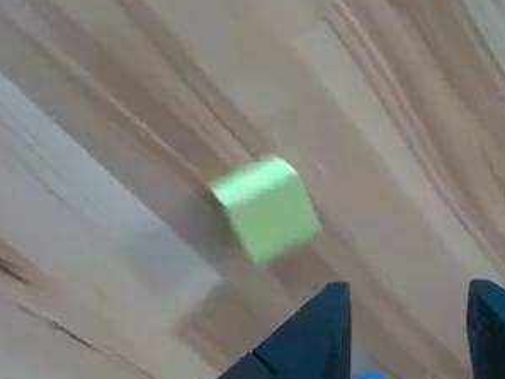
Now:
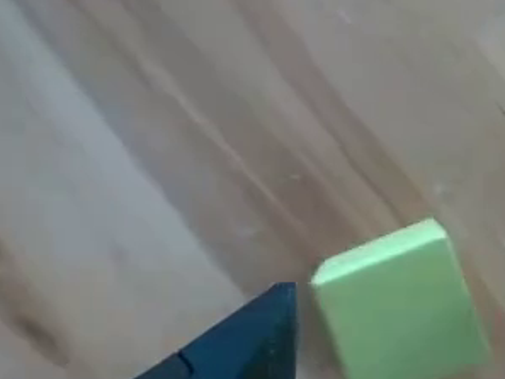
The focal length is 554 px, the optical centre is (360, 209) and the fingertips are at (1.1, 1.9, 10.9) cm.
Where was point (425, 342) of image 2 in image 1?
[289, 228]
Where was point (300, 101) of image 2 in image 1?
[178, 78]
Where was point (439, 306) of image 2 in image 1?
[294, 208]
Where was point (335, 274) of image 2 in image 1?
[235, 198]
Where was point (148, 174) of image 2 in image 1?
[72, 137]
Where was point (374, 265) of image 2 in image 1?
[258, 193]
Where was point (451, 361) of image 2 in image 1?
[303, 237]
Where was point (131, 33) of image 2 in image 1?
[48, 36]
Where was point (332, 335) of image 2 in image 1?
[237, 232]
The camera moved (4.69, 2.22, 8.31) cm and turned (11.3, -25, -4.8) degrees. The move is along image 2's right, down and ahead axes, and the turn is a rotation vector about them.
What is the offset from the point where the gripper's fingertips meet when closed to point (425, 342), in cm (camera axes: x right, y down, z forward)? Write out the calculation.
In image 1: (289, 228)
Lens distortion: small
With the camera's turn undone = (289, 228) rotated by (-11.3, 25, 4.8) degrees = (532, 349)
Disparity in x = 532 - 425 = 107 px
Pixels from centre = 532 - 360 = 172 px
Depth = (focal length × move right - pixels from centre × move ahead) / disparity = (554 × 4.69 - 172 × 8.31) / 107 = (2598.26 - 1429.32) / 107 = 1168.94 / 107 = 10.9 cm
Right of the camera = (x - centre x) × depth / focal length = (425 - 360) × 10.9 / 554 = 1.3 cm
Down from the camera = (y - centre y) × depth / focal length = (342 - 209) × 10.9 / 554 = 2.6 cm
From the fingertips = (right, down, depth) - fingertips = (1.3, 2.6, 10.9) - (1.1, 1.9, 10.9) = (0.2, 0.7, 0.0) cm
Between the fingers? yes
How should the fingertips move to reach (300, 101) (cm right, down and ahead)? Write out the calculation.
In image 1: (178, 78)
Lens distortion: small
With the camera's turn undone = (178, 78) rotated by (-11.3, 25, 4.8) degrees = (434, 190)
Disparity in x = 434 - 300 = 134 px
Pixels from centre = 434 - 360 = 74 px
Depth = (focal length × move right - pixels from centre × move ahead) / disparity = (554 × 4.69 - 74 × 8.31) / 134 = (2598.26 - 614.94) / 134 = 1983.32 / 134 = 14.8 cm
Right of the camera = (x - centre x) × depth / focal length = (300 - 360) × 14.8 / 554 = -1.6 cm
Down from the camera = (y - centre y) × depth / focal length = (101 - 209) × 14.8 / 554 = -2.9 cm
From the fingertips = (right, down, depth) - fingertips = (-1.6, -2.9, 14.8) - (1.1, 1.9, 10.9) = (-2.7, -4.8, 3.9) cm
Between the fingers? no
